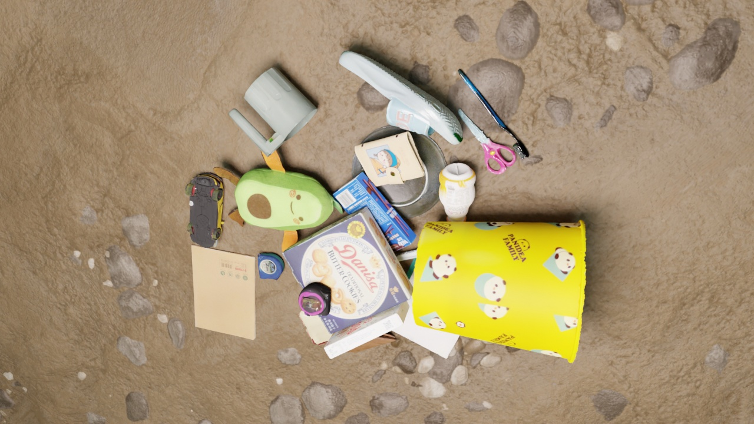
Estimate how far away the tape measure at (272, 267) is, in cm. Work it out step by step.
Opposite edges: (271, 252), (271, 279)
Physical span across the view ≈ 5.6 cm
Apparent span = 279 - 252 = 27 px
Focal length ≈ 540 px
Depth = focal length × physical span / apparent span = 540 × 5.6 / 27 = 112.0 cm
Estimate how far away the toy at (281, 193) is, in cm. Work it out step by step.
Opposite edges: (214, 169), (341, 211)
Physical span across the view ≈ 25.3 cm
Apparent span = √((341 - 214)² + (211 - 169)²) = 134 px
Depth = focal length × physical span / apparent span = 540 × 25.3 / 134 = 102.0 cm
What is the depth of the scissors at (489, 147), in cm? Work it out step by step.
Opposite edges: (458, 113), (516, 159)
Physical span across the view ≈ 12.7 cm
Apparent span = √((516 - 458)² + (159 - 113)²) = 74 px
Depth = focal length × physical span / apparent span = 540 × 12.7 / 74 = 92.7 cm
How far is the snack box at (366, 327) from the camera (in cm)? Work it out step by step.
Opposite edges: (323, 348), (408, 309)
Physical span across the view ≈ 17.0 cm
Apparent span = √((408 - 323)² + (348 - 309)²) = 94 px
Depth = focal length × physical span / apparent span = 540 × 17.0 / 94 = 97.7 cm
